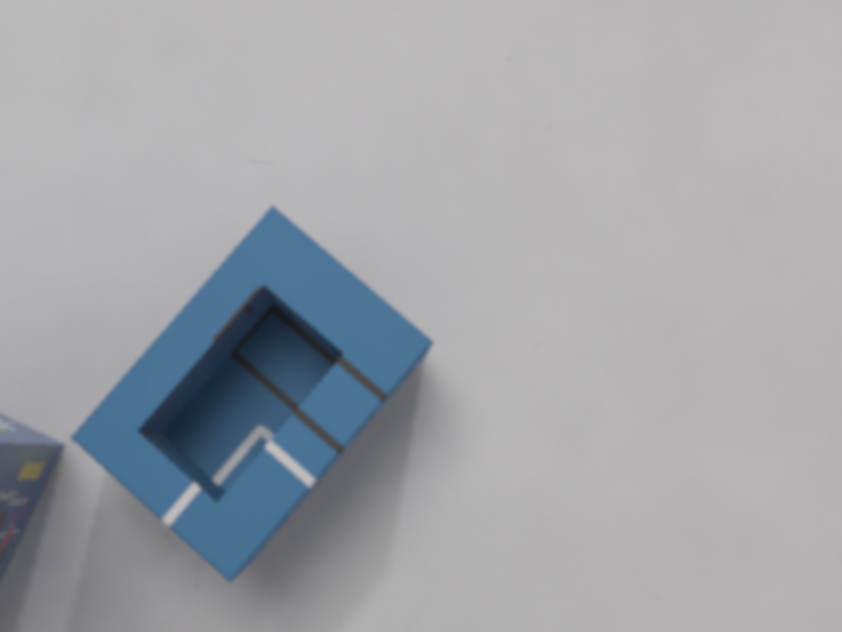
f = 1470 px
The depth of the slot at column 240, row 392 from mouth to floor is 0.033 m.
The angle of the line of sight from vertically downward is 6 deg.
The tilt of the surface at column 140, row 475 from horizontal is 0 deg.
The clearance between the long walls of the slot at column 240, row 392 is 0.021 m.
